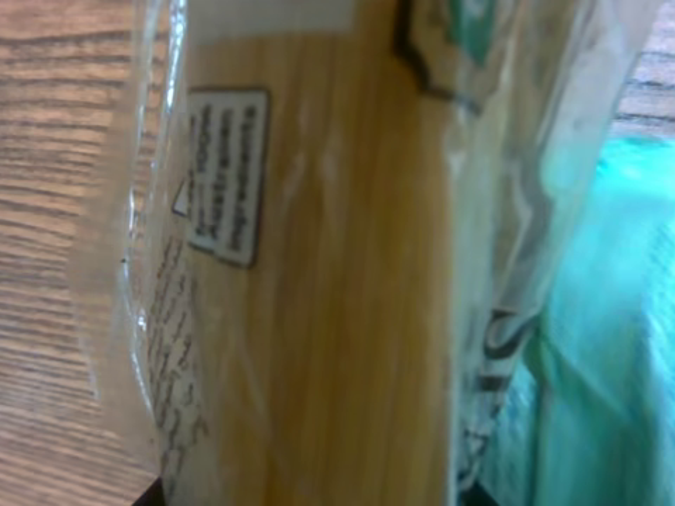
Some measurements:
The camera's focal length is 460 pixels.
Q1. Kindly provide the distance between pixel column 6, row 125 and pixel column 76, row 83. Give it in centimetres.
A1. Around 2.6 centimetres

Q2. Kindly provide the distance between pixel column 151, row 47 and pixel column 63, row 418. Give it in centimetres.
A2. Around 10.8 centimetres

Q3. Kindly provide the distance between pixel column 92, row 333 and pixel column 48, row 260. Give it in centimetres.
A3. Around 2.4 centimetres

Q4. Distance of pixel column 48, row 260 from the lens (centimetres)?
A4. Around 12.3 centimetres

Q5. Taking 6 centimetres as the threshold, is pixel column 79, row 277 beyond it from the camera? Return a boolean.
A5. True

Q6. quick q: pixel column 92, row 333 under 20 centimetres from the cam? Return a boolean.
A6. True

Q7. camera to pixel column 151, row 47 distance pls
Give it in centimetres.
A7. Around 10.8 centimetres

